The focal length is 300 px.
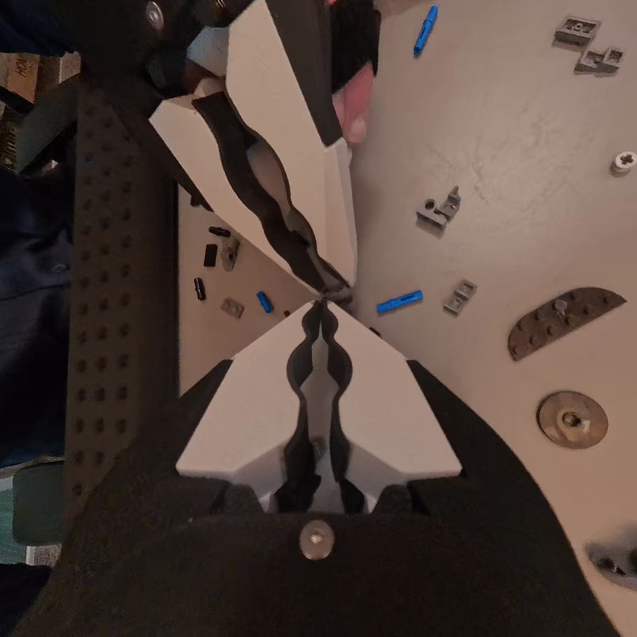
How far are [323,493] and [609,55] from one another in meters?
0.26

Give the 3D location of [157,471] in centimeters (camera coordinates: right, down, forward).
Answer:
(-3.4, 3.2, 6.2)

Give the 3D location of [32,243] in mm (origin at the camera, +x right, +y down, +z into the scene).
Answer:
(-264, -68, 283)

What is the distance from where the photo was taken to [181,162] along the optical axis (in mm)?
132

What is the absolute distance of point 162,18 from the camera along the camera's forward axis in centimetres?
9.6

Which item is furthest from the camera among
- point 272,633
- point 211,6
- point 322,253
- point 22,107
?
point 22,107

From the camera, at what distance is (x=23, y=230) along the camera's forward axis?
0.29m

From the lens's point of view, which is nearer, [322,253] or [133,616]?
[133,616]

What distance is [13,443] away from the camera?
0.30m

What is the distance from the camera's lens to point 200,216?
0.23 m

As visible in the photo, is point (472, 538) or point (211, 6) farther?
point (211, 6)

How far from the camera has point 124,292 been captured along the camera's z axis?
216mm

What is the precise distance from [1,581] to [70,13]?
0.35 m

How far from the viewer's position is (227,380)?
0.09 m

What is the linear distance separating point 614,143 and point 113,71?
0.694 feet

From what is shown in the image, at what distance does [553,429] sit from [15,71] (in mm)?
2582

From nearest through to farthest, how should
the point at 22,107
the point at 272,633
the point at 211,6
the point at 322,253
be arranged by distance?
the point at 272,633
the point at 211,6
the point at 322,253
the point at 22,107

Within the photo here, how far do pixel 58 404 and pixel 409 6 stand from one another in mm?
448

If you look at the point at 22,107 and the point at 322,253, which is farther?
the point at 22,107

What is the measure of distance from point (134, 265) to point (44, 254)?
13.9 centimetres

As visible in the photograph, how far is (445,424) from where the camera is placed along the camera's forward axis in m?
0.07

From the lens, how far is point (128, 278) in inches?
8.54

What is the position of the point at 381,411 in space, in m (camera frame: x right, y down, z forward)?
(0.016, 0.024, 0.077)
